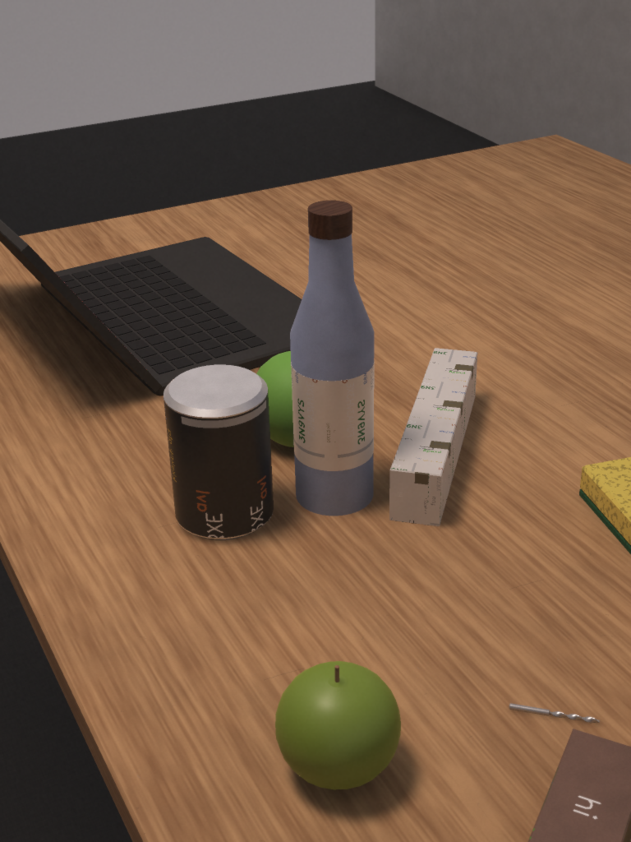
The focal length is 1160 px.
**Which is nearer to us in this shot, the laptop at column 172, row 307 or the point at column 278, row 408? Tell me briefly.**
Should be the point at column 278, row 408.

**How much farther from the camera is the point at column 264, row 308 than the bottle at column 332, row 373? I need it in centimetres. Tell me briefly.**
Estimated 35.4 cm.

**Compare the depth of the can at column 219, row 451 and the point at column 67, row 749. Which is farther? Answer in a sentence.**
The point at column 67, row 749 sits farther back.

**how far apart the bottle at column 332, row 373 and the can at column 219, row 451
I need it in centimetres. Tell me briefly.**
Just about 9.5 cm.

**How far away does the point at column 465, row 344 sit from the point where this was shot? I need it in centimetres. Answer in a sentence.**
It's about 111.3 cm away.

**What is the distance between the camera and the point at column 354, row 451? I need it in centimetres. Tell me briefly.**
About 84.6 cm from the camera.

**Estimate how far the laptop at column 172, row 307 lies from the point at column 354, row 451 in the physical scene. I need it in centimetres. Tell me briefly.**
About 39.2 cm, straight-line.

